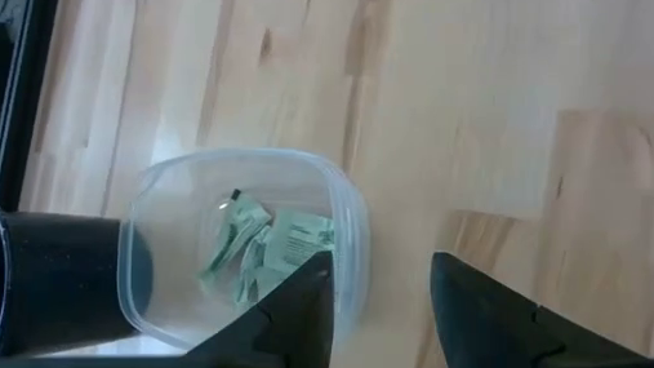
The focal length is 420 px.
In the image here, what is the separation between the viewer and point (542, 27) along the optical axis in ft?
0.596

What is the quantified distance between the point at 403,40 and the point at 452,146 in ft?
0.208

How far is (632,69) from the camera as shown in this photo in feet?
0.529

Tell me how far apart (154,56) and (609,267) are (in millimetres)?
323

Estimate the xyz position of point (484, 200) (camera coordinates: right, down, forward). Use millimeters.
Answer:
(71, 8, 184)

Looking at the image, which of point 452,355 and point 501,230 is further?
point 501,230

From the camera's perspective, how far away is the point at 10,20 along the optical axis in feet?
7.911

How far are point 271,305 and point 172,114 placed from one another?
10.34 inches

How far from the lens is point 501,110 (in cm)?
18.6

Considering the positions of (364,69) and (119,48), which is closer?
(364,69)

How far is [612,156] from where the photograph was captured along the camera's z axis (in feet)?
0.527

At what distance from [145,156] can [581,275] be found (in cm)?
28.9

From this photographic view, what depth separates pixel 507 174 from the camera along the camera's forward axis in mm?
181

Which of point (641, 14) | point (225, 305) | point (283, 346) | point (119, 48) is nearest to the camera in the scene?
point (283, 346)

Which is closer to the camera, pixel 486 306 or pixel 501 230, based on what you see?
pixel 486 306

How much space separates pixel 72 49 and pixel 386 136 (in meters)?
0.329

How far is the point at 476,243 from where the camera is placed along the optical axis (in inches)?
7.23

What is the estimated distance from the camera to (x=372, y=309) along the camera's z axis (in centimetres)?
20.6

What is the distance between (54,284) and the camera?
238mm

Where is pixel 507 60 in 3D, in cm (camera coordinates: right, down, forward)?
(8.2, -5.6, 18.8)

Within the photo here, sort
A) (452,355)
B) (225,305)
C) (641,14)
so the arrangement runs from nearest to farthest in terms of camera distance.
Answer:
(452,355) < (641,14) < (225,305)

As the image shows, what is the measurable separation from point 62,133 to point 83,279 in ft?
0.614

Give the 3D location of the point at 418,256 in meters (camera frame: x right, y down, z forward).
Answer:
(0.044, 0.035, 0.197)
